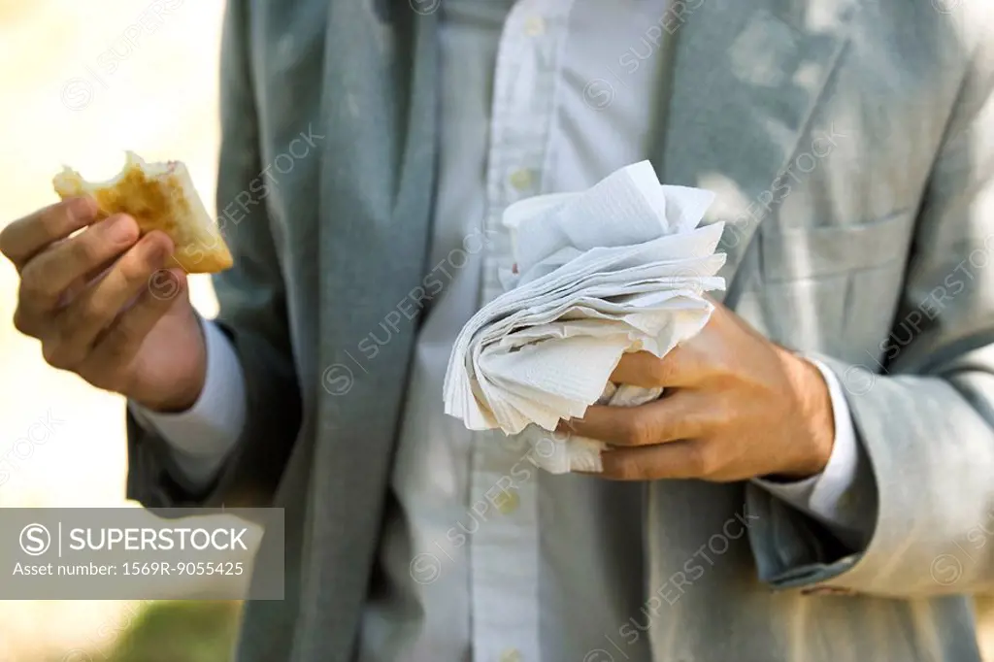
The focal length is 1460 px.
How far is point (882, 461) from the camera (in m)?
0.829
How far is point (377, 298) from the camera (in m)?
0.912
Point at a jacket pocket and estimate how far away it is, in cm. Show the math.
Location: (835, 247)
Endpoints: (761, 260), (911, 235)
Size in the image = √((911 - 761)² + (260 - 235)²) = 152 px
Actual size ≈ 8.9 cm
Depth = focal length · actual size / size in the image = 1460 · 8.9 / 152 = 85.5 cm
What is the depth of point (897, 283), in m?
0.875
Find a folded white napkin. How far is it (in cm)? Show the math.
Location: (584, 307)
Endpoints: (489, 426), (683, 188)
Size in the image = √((683 - 489)² + (426 - 188)²) = 307 px
Actual size ≈ 15.9 cm
Depth = focal length · actual size / size in the image = 1460 · 15.9 / 307 = 75.6 cm
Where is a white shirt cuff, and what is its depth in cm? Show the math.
Location: (836, 468)
Endpoints: (816, 518), (838, 379)
Size in the image = √((838 - 816)² + (518 - 379)²) = 141 px
Actual size ≈ 8.1 cm
Depth = focal length · actual size / size in the image = 1460 · 8.1 / 141 = 83.9 cm
